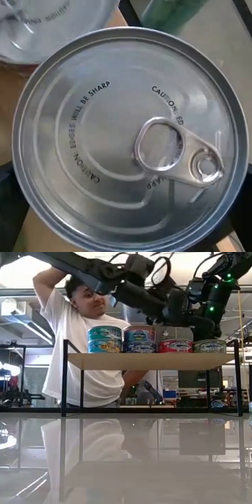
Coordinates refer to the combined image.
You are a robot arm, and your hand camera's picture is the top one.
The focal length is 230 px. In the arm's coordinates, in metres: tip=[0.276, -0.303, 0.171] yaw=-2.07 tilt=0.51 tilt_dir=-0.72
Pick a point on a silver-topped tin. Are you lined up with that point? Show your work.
Silver-topped tin: pixel (129, 141)
Spot straight below the gripper: (129, 165)
Offset right in the picture ~ -0.007 m
Offset up in the picture ~ 0.009 m
Picture right, in the arm's axes = (cos(yaw), sin(yaw)) = (cos(-2.07), sin(-2.07)) = (-0.479, -0.878)
Picture up, in the arm's axes = (-sin(yaw), cos(yaw)) = (0.878, -0.479)
Move = offset right * picture right + offset up * picture up = -0.007 * (-0.479, -0.878) + 0.009 * (0.878, -0.479) = (0.011, 0.002) m
New position = tip + move = (0.276, -0.303) + (0.011, 0.002) = (0.287, -0.301) m
Distance to move = sqrt(0.011**2 + 0.002**2) = 0.011 m
Lined up (within 0.02 m)? 0.011 < 0.02, so yes
